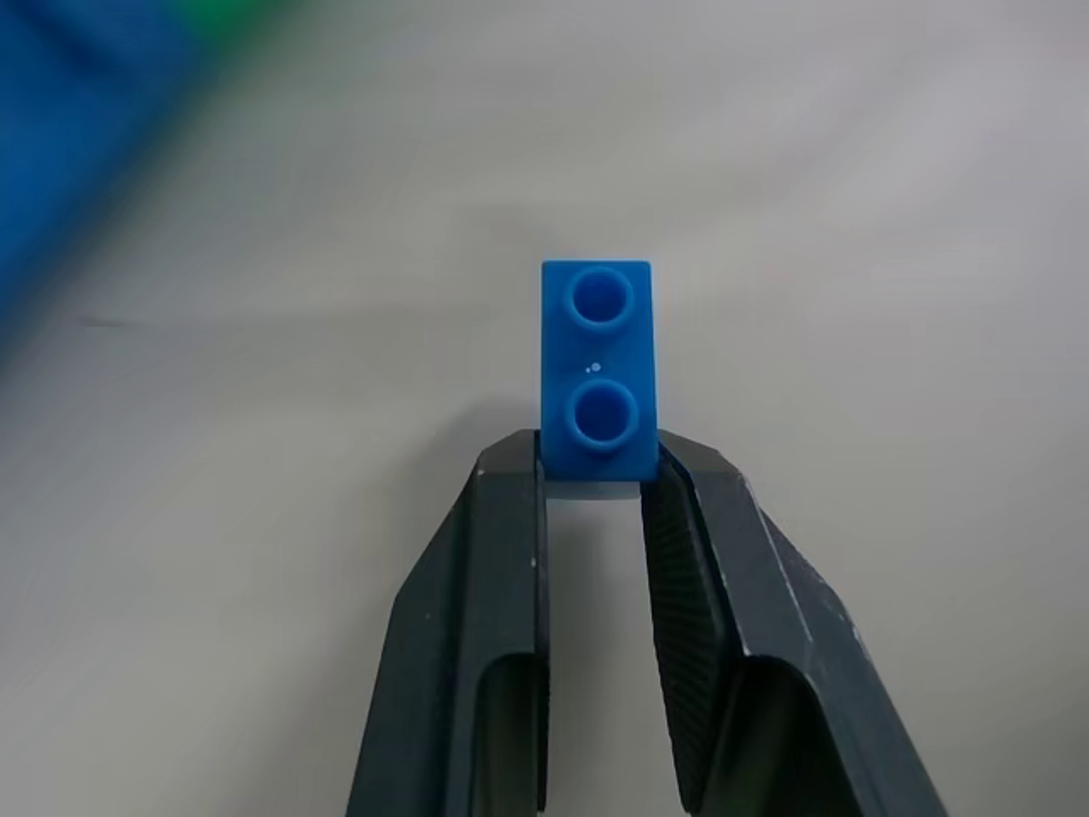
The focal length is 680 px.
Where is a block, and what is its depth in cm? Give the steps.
Location: (599, 409)
Opposite edges: (598, 261), (598, 480)
Size in pixels = 480 − 261 = 219 px
Real size ≈ 2.9 cm
Depth = focal length × real size / size in pixels = 680 × 2.9 / 219 = 9.0 cm
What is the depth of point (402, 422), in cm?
11.6
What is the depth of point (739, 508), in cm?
7.3
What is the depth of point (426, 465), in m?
0.111
